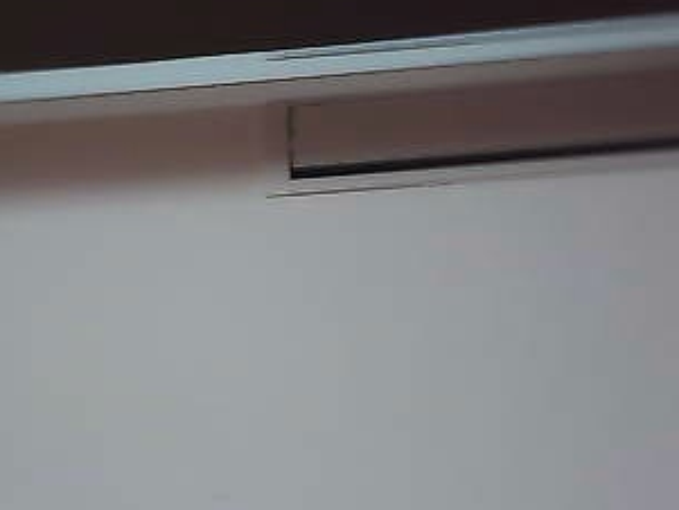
How much farther away does the spot at pixel <605, 82> sit than the spot at pixel <122, 456>?
A. 26.5 centimeters
B. 40.0 centimeters
C. 60.5 centimeters
D. 17.5 centimeters
Answer:
A
The spot at pixel <436, 41> — depth?
A. 59.8 centimeters
B. 34.5 centimeters
Answer:
A
Please compare the spot at pixel <77, 371> and the spot at pixel <287, 91> and say which is nearer to the camera.
A. the spot at pixel <287, 91>
B. the spot at pixel <77, 371>
Answer:
B
The spot at pixel <605, 82> to the spot at pixel <287, 91>, how far?
A. 11.3 centimeters
B. 17.6 centimeters
C. 7.3 centimeters
D. 4.7 centimeters
Answer:
B
Distance of the spot at pixel <16, 436> from the lens?
A. 33.8 centimeters
B. 8.1 centimeters
C. 16.5 centimeters
Answer:
A
The spot at pixel <16, 475> is how far from the camera?
A. 15.7 centimeters
B. 32.1 centimeters
Answer:
B
